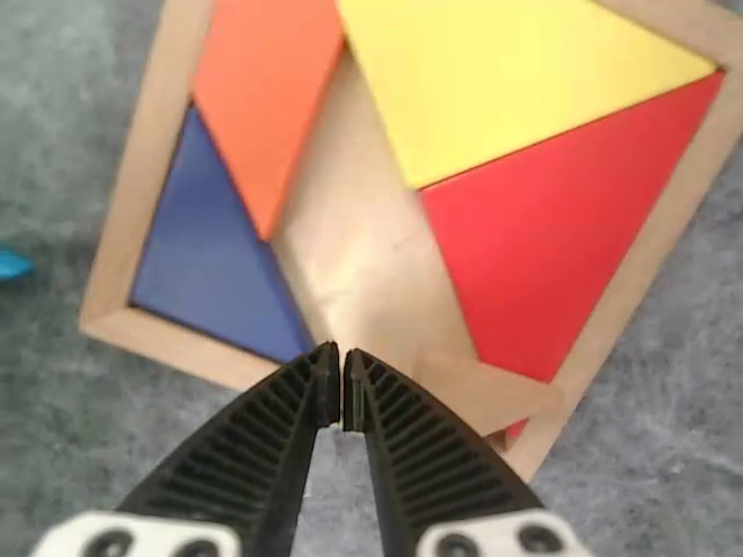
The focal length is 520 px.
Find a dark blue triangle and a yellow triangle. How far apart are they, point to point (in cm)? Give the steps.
Dark blue triangle: at (210, 267), depth: about 12.3 cm
Yellow triangle: at (499, 81), depth: about 11.2 cm
Gap in the image plane: about 7.6 cm
Depth gap = 12.3 - 11.2 = 1.1 cm
Total distance = sqrt(gap in the image plane^2 + depth gap^2) = sqrt(7.6^2 + 1.1^2) = 7.7 cm
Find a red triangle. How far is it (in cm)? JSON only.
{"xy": [557, 232], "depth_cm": 12.1}
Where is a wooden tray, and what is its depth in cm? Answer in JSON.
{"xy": [131, 174], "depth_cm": 11.7}
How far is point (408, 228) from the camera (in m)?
0.128
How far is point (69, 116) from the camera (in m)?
0.122
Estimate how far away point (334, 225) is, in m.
0.128
